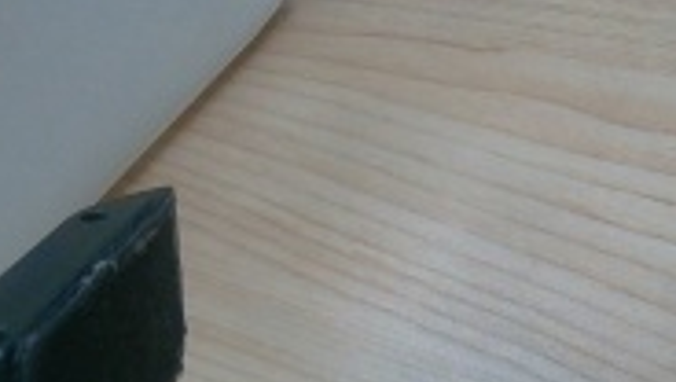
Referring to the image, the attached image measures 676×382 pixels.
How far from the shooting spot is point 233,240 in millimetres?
184

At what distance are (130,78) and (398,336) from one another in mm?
94

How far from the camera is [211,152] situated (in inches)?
8.26

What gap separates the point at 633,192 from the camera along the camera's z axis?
0.528ft

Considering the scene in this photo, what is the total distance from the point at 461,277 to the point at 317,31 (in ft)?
0.346

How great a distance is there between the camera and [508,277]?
0.509 ft

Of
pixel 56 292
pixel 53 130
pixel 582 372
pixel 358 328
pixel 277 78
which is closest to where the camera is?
pixel 56 292

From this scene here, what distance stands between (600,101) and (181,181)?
104 millimetres

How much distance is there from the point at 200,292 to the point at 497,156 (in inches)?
2.86

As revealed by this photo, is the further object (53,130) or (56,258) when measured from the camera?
(53,130)

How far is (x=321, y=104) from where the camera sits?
211 millimetres

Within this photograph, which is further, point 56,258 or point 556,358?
point 556,358

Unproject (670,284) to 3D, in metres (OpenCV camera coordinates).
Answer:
(0.062, 0.017, 0.144)

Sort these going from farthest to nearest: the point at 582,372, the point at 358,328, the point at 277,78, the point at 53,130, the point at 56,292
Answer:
1. the point at 277,78
2. the point at 53,130
3. the point at 358,328
4. the point at 582,372
5. the point at 56,292

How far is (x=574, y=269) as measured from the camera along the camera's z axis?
5.99 inches

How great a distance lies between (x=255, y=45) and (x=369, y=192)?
0.257 feet

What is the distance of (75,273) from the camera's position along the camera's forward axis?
7.8 centimetres

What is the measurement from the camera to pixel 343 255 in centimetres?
17.2

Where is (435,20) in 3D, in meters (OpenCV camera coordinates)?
(0.028, -0.048, 0.225)

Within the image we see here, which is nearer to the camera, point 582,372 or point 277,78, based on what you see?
point 582,372

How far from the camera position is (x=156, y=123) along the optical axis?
208 mm

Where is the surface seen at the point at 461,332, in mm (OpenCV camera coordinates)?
(24, 27, 150)
